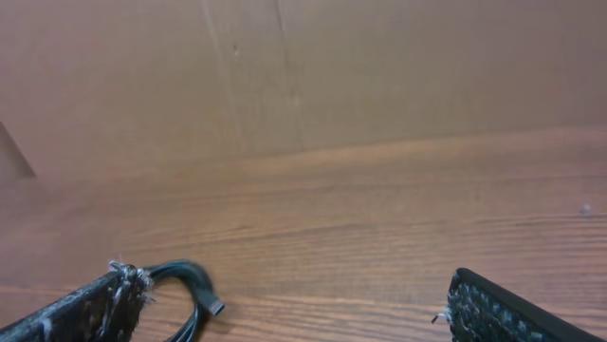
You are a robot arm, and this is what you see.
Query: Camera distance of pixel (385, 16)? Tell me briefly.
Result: Looks like 51.3 centimetres.
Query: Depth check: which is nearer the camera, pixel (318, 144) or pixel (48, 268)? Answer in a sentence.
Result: The closer one is pixel (48, 268).
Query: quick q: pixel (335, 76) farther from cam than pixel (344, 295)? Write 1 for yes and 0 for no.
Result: 1
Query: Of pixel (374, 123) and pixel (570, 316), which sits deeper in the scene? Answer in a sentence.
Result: Pixel (374, 123) is the farther one.
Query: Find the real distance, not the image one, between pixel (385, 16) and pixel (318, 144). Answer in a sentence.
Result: They're about 26.6 centimetres apart.
